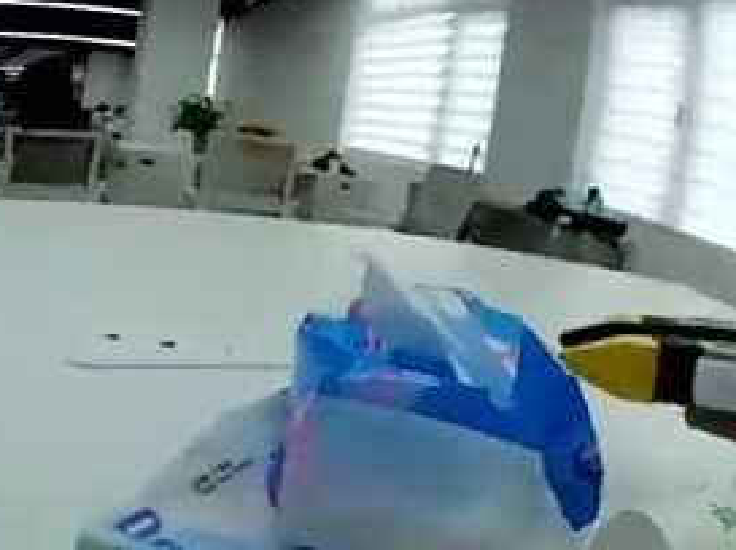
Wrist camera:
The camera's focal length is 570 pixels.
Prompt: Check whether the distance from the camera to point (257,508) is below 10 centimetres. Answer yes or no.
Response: no

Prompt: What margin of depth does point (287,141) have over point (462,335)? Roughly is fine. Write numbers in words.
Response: two hundred seventy-eight centimetres

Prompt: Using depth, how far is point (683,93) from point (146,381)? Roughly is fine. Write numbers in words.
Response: two hundred fifty-five centimetres

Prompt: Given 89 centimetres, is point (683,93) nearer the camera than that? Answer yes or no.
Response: no

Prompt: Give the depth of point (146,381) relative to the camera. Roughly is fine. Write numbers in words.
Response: twenty-eight centimetres

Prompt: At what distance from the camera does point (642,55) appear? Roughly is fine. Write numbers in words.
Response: two hundred thirty-one centimetres

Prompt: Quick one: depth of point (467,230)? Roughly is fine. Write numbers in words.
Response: two hundred sixty-three centimetres

